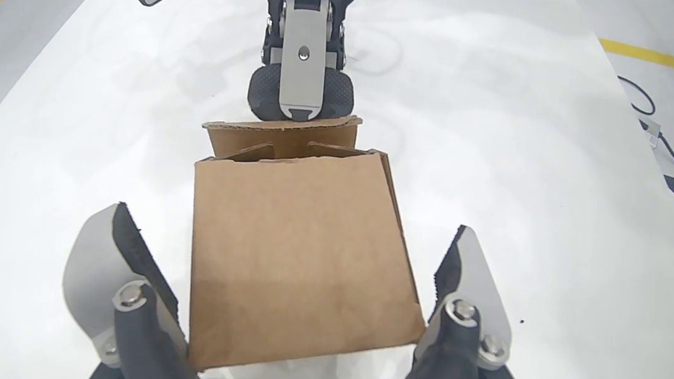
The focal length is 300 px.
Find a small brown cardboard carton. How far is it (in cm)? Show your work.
Position in the image: (302, 267)
Edge pixels: (192, 248), (401, 223)
Size in pixels = √((401 − 192)² + (248 − 223)²) = 210 px
True size ≈ 8.0 cm
Depth = focal length × true size ÷ size in pixels = 300 × 8.0 ÷ 210 = 11.4 cm
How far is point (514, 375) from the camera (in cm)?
16.8
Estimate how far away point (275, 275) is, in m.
0.10
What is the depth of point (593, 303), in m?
0.19
